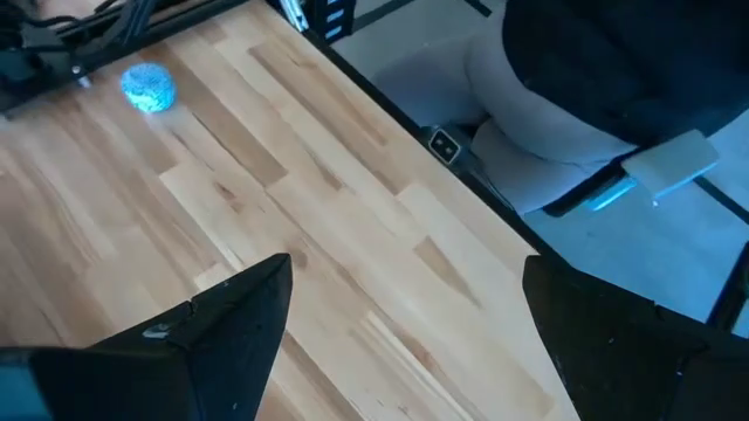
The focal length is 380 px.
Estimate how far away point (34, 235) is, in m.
0.438
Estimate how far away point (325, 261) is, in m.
0.481
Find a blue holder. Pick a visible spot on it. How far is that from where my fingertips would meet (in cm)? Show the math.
Where the fingertips would meet: at (412, 279), depth ≈ 11.0 cm
Blue holder: at (148, 85), depth ≈ 49.8 cm
Ahead = object depth − fingertip depth = 49.8 − 11.0 = 38.8 cm
Right of the fingertips ≈ -31.4 cm
Down from the fingertips ≈ -18.8 cm
Distance = √(ahead² + right² + down²) = √(38.8² + (-31.4)² + (-18.8)²) = 53.3 cm
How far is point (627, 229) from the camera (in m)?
1.728
